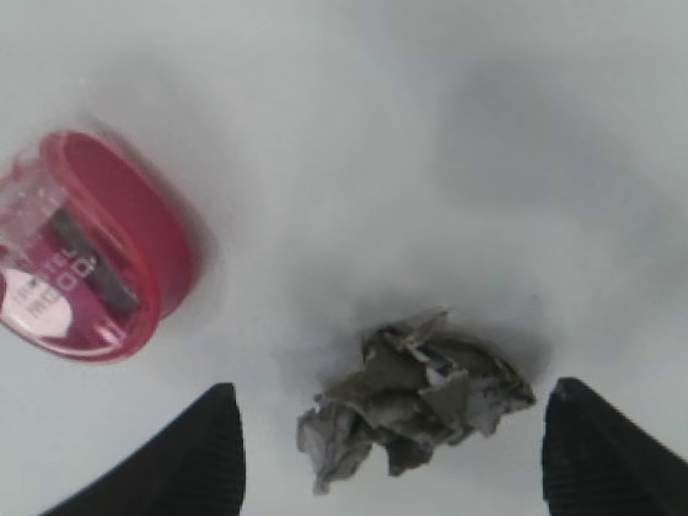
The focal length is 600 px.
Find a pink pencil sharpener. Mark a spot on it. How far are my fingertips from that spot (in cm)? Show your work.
Where the fingertips would meet: pixel (390, 398), depth ≈ 12.1 cm
Pink pencil sharpener: pixel (87, 253), depth ≈ 11.2 cm
Forward = object depth - fingertip depth = 11.2 - 12.1 = -0.9 cm
Right of the fingertips ≈ -5.5 cm
Down from the fingertips ≈ -2.9 cm
Distance = √(forward² + right² + down²) = √((-0.9)² + (-5.5)² + (-2.9)²) = 6.3 cm
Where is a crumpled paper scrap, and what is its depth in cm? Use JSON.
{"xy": [414, 388], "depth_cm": 12.1}
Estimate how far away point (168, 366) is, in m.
0.142
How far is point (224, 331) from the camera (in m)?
0.136
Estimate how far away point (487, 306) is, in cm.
12.6
